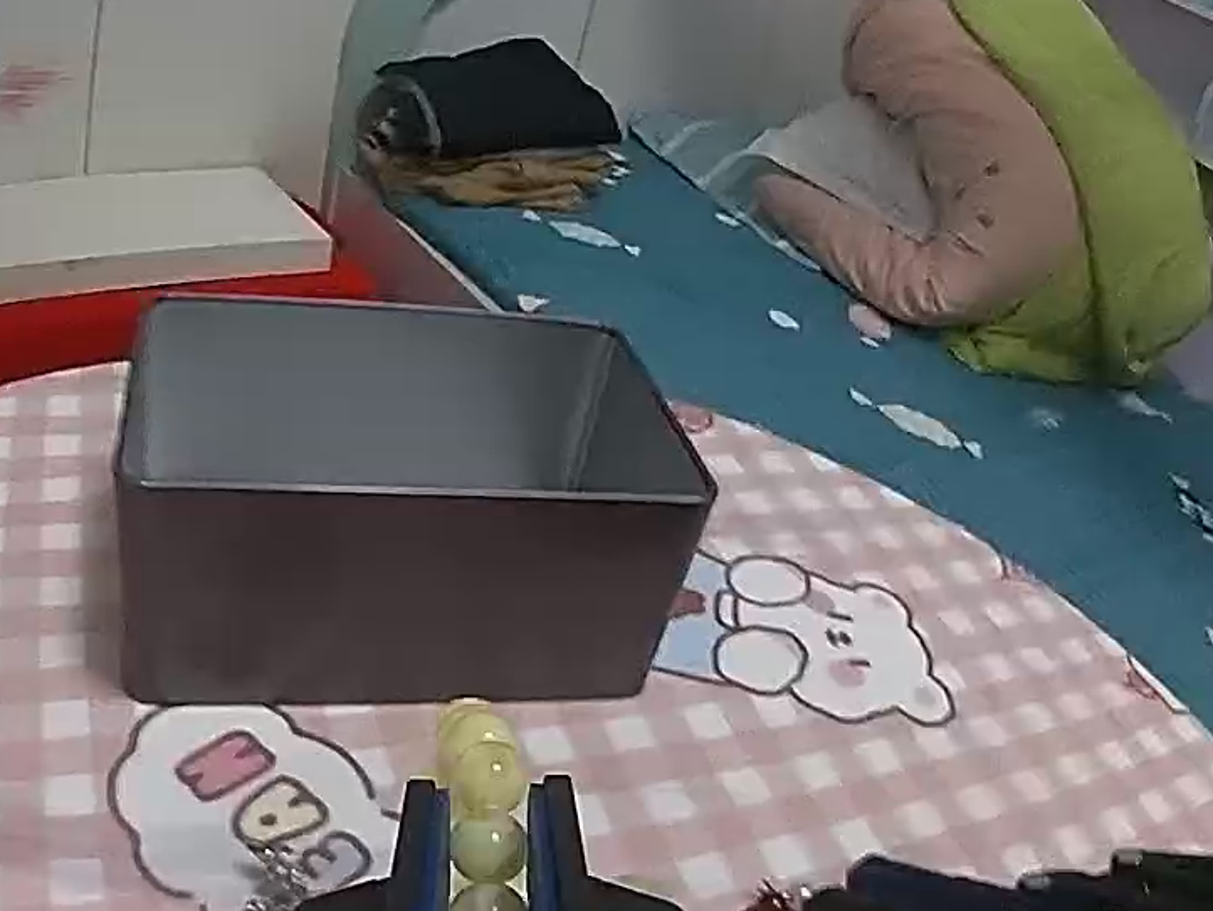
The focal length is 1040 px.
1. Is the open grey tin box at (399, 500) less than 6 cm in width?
No.
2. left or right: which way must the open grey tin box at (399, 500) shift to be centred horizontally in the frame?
Right.
